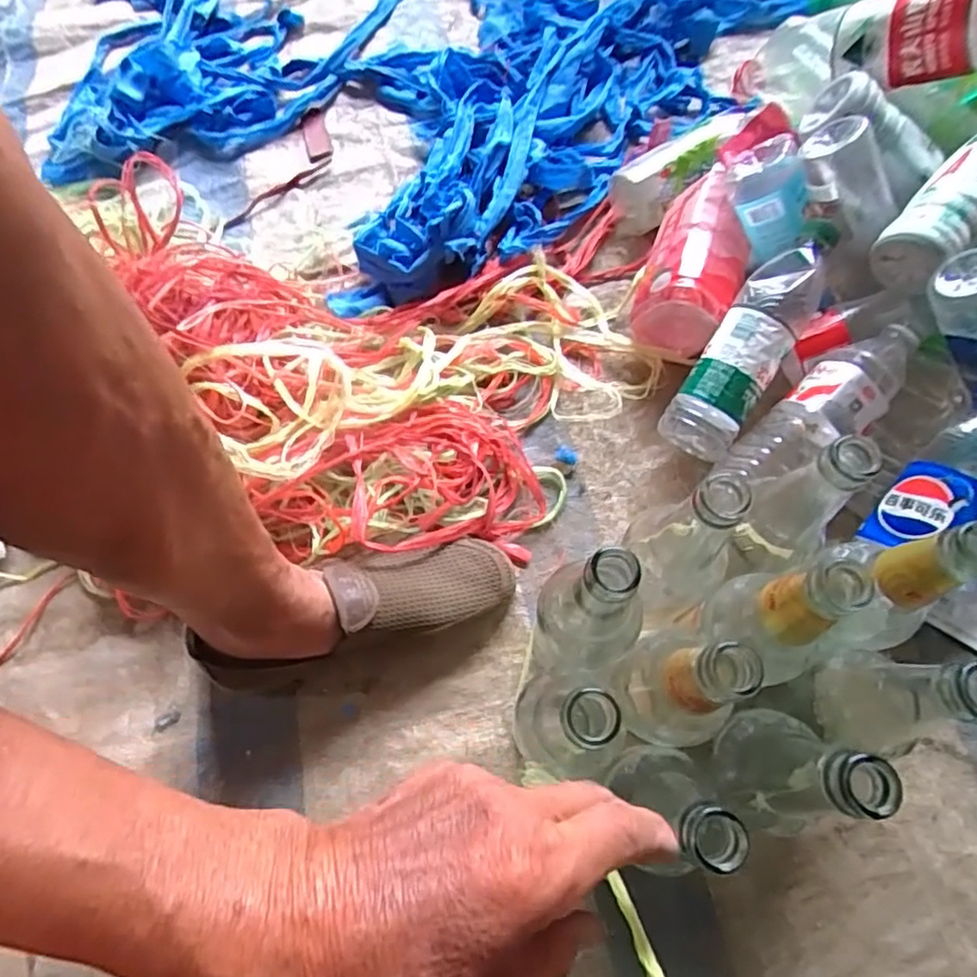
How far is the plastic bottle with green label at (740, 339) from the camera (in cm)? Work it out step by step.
Edge pixels: (812, 243), (681, 450)
True span ≈ 21.9 cm
Apparent span = √((812 − 681)² + (450 − 243)²) = 245 px
Focal length ≈ 630 px
Depth = focal length × true span ÷ apparent span = 630 × 21.9 ÷ 245 = 56.3 cm
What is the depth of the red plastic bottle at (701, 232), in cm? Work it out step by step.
Edge pixels: (770, 103), (668, 361)
True span ≈ 27.3 cm
Apparent span = √((770 − 668)² + (361 − 103)²) = 277 px
Depth = focal length × true span ÷ apparent span = 630 × 27.3 ÷ 277 = 62.1 cm
